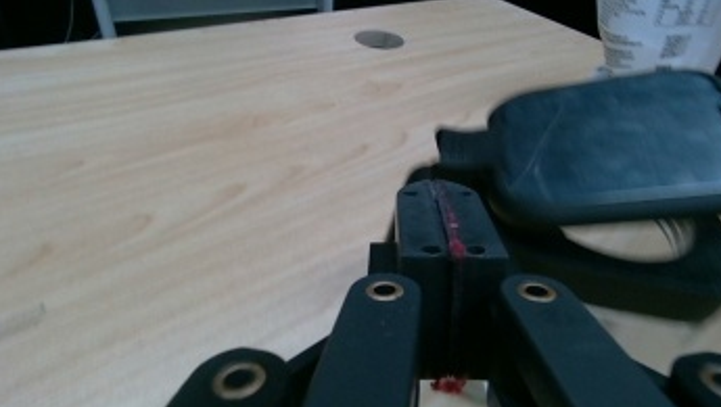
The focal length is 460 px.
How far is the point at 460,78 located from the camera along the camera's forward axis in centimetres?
39.2

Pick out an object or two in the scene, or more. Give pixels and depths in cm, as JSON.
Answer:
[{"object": "lid", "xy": [638, 142], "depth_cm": 11.8}]

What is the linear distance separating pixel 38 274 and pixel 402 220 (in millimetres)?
184

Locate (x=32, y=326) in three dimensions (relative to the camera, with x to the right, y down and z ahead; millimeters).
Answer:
(-126, 48, 183)

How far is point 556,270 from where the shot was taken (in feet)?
0.332

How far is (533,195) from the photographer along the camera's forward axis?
0.119 meters

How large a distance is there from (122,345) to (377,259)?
13.5 centimetres

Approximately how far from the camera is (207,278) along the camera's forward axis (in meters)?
0.207

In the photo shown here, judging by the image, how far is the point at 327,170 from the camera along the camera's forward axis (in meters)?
0.274

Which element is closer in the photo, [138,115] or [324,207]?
[324,207]

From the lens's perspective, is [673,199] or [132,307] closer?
[673,199]

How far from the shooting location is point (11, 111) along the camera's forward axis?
0.294m

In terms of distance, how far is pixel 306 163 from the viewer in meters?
0.277

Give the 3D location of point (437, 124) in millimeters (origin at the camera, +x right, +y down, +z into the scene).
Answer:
(57, -58, 327)

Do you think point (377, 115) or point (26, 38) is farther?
point (26, 38)

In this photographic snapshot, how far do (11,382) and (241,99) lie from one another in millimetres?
218

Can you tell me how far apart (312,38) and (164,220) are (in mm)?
263

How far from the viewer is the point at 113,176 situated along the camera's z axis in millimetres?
255
